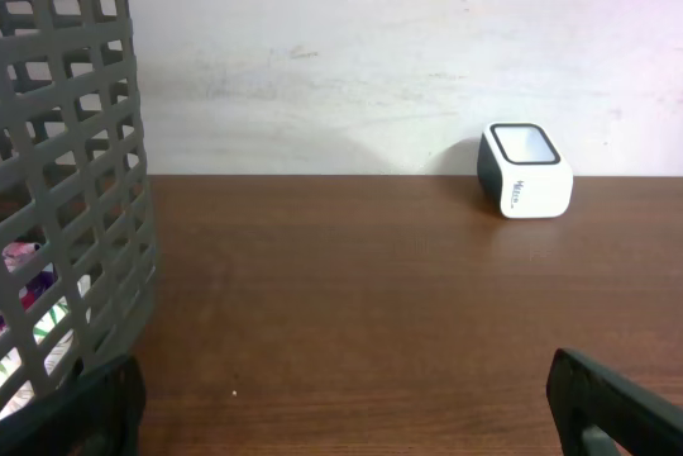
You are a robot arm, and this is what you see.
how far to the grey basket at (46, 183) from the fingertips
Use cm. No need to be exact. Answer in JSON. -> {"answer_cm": 19}
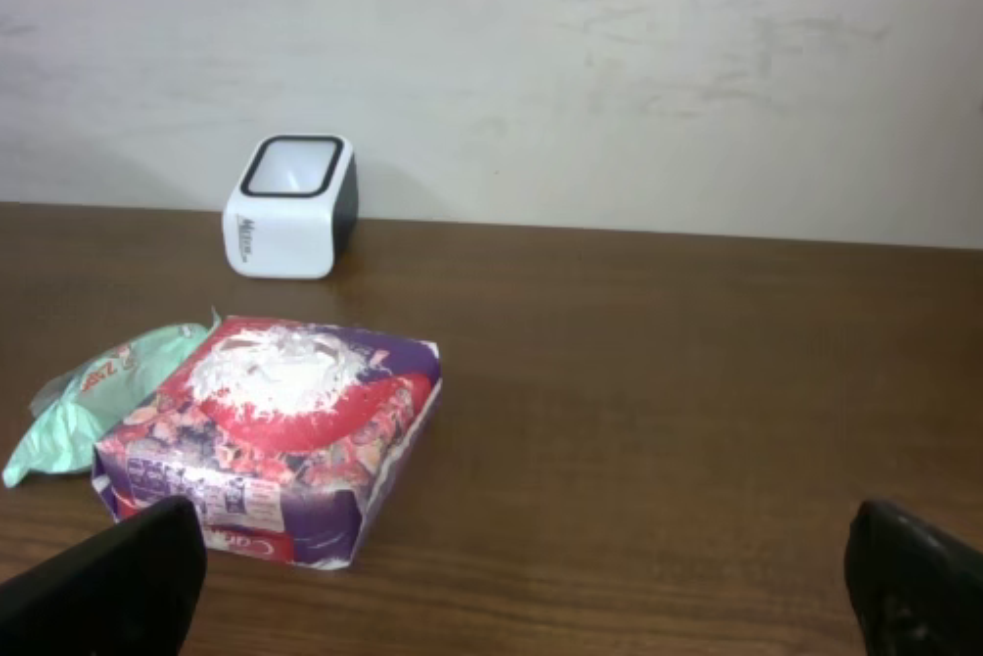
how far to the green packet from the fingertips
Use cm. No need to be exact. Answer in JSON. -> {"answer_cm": 32}
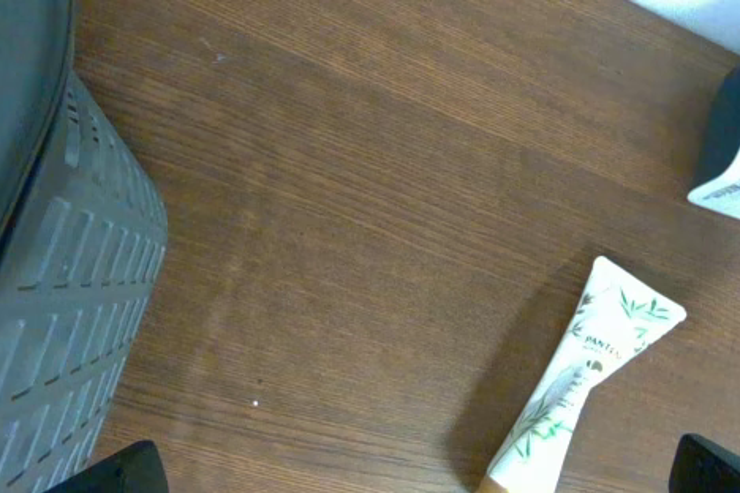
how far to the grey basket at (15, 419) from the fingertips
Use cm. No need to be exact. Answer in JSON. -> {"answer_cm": 15}
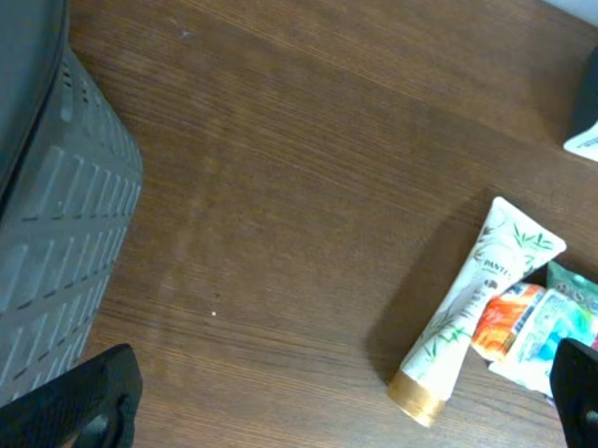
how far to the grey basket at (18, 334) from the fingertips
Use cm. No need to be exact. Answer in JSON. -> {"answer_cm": 15}
